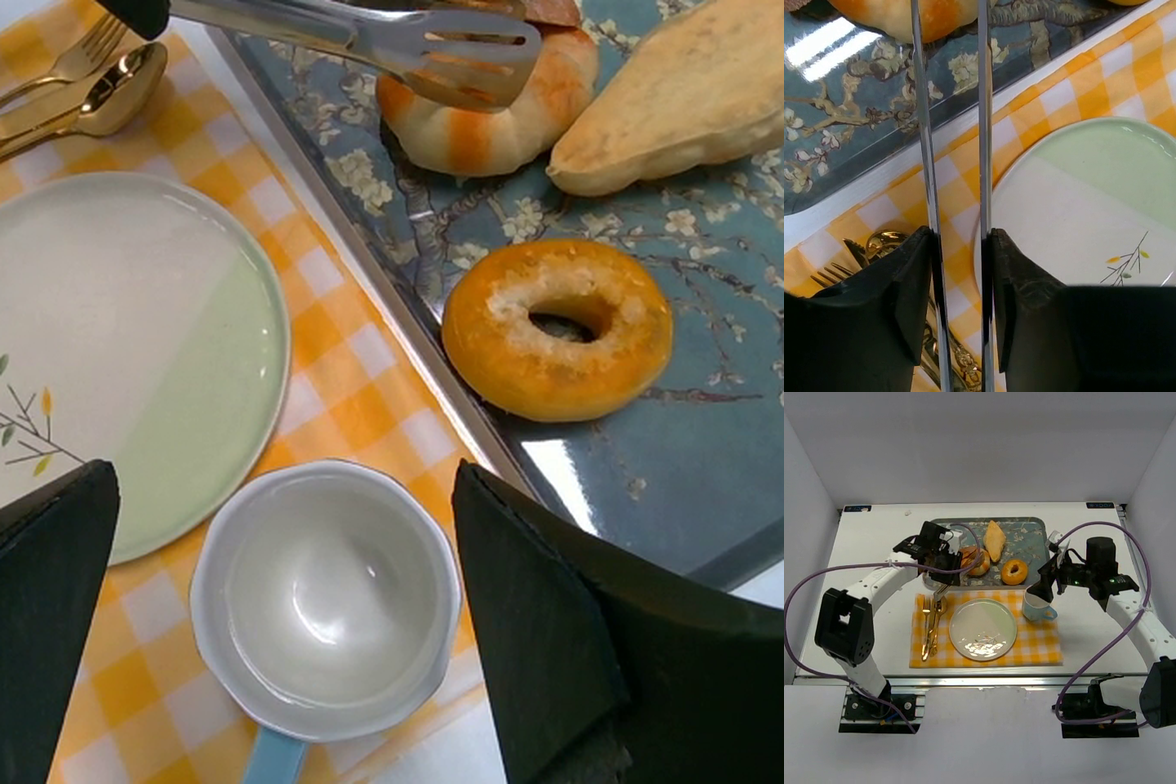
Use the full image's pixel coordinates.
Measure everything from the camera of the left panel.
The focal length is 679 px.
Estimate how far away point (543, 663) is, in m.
0.10
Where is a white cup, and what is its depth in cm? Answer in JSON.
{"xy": [325, 601], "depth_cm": 23.7}
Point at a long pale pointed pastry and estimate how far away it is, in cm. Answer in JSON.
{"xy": [701, 83], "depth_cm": 29.9}
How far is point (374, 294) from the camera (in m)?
0.34
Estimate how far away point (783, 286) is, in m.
0.32
